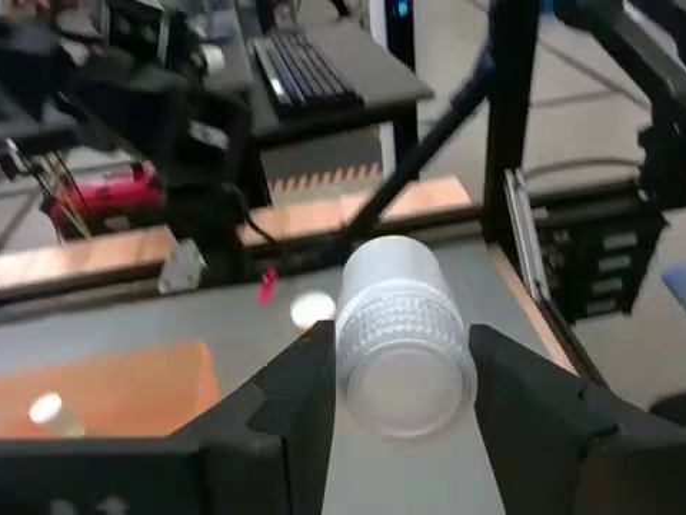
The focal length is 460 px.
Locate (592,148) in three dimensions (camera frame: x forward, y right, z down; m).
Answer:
(2.386, 1.321, -0.578)

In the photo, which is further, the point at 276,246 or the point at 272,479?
the point at 276,246

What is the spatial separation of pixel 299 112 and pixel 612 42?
0.500 m

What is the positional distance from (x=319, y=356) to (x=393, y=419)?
0.026 m

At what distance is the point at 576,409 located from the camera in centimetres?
6.4

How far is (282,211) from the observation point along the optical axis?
70.4 centimetres

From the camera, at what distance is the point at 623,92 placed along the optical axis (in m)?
2.839

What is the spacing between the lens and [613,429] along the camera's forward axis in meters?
0.058

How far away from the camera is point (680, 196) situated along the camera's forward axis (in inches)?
23.25

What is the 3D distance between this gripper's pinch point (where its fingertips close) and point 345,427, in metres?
0.349

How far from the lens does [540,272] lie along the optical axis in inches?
20.74

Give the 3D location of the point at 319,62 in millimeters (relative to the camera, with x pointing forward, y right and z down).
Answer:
(983, -49, -412)

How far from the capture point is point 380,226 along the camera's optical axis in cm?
64.0

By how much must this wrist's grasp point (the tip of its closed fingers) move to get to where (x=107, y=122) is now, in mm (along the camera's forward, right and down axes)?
(193, -165, -107)

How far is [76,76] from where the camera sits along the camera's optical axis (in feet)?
0.976

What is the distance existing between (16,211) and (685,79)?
2987mm

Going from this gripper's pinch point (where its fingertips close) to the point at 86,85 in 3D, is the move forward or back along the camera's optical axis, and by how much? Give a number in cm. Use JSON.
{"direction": "forward", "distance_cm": 18.6}

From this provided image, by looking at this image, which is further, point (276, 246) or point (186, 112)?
point (276, 246)

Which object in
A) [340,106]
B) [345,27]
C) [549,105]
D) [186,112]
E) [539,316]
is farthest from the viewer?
[549,105]

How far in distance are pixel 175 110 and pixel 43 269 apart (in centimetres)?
50.0

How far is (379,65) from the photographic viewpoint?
0.971 m

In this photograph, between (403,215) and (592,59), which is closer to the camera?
(403,215)

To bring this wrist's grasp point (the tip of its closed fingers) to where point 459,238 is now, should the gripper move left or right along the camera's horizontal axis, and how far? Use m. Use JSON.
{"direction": "right", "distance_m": 0.142}

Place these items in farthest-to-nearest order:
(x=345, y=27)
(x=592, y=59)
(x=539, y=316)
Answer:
(x=592, y=59) → (x=345, y=27) → (x=539, y=316)

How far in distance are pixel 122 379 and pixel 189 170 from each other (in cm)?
25.0

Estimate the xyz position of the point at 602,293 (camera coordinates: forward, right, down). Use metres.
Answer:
(0.665, 0.384, 0.054)

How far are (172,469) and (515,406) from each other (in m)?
0.061
